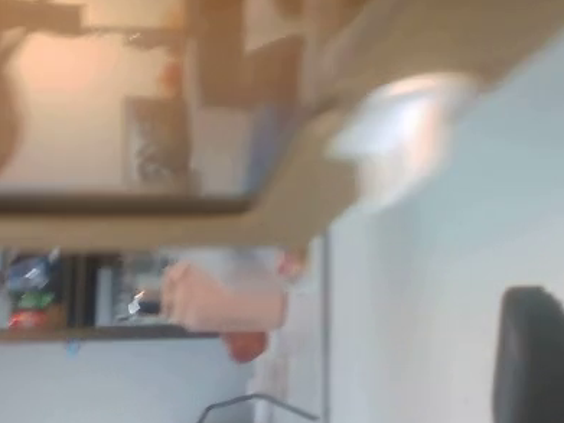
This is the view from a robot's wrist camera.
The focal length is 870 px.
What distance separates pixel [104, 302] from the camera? 86 in
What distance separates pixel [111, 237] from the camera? 11 in
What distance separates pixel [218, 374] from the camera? 138 in
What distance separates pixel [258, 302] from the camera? 48 in
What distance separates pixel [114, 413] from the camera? 134 in
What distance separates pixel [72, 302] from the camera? 76 in
